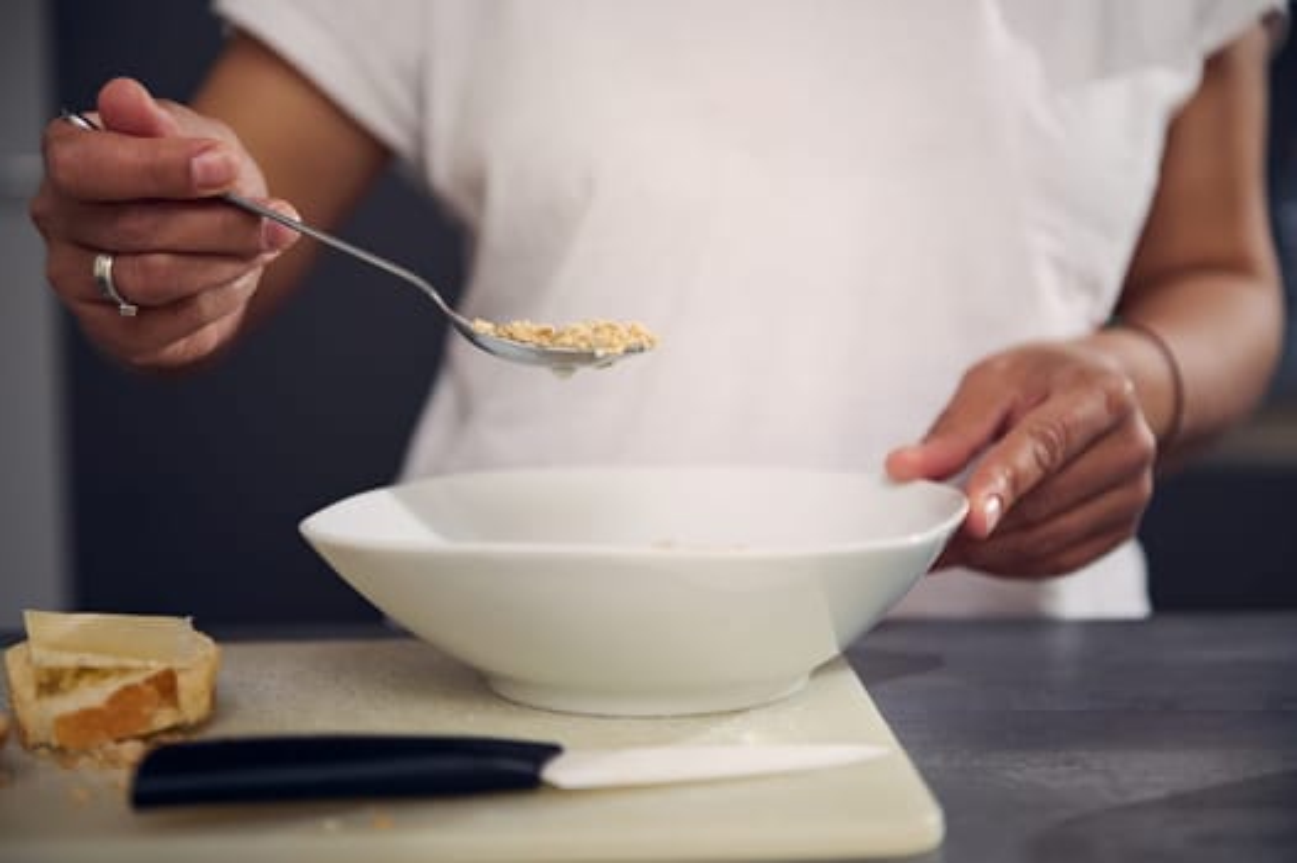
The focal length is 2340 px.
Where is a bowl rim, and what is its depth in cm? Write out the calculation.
Position in the image: (620, 548)
Edge pixels: (299, 528), (965, 514)
Span in pixels = sqrt((965 - 299)^2 + (528 - 514)^2) = 666 px
Physical span: about 20.6 cm
Depth = focal length * physical span / span in pixels = 2340 * 20.6 / 666 = 72.4 cm
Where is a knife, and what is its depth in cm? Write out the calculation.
Position in the image: (442, 765)
Edge pixels: (139, 773), (886, 750)
Span in pixels = sqrt((886 - 139)^2 + (773 - 750)^2) = 747 px
Physical span: about 20.6 cm
Depth = focal length * physical span / span in pixels = 2340 * 20.6 / 747 = 64.5 cm
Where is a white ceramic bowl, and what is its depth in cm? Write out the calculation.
Position in the image: (637, 573)
Edge pixels: (341, 573), (923, 573)
Span in pixels = 923 - 341 = 582 px
Physical span: about 17.8 cm
Depth = focal length * physical span / span in pixels = 2340 * 17.8 / 582 = 71.6 cm
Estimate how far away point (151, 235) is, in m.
0.79
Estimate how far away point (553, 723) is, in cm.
72.6
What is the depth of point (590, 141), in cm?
100.6
